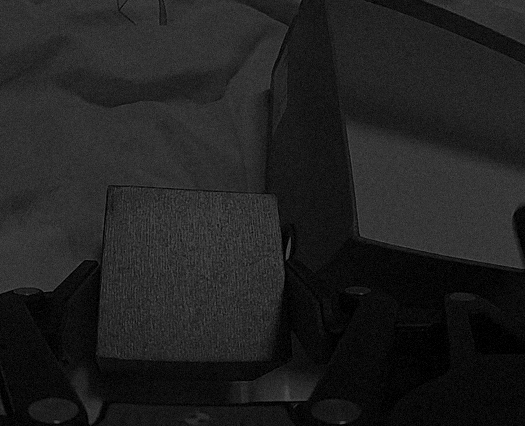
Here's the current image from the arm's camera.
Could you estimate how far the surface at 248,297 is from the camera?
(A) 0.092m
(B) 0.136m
B
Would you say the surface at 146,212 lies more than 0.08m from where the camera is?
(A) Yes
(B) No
A
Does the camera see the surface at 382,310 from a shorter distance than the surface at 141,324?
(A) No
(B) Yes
B
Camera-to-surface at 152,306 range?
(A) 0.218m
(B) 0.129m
B
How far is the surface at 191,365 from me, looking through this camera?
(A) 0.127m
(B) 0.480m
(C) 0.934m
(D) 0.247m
A
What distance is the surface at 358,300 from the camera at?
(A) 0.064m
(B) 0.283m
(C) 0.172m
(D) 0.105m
D
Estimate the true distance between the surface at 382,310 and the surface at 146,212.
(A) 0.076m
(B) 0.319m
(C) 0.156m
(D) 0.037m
A
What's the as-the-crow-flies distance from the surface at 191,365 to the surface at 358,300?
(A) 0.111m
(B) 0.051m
B
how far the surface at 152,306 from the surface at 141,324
0.006m
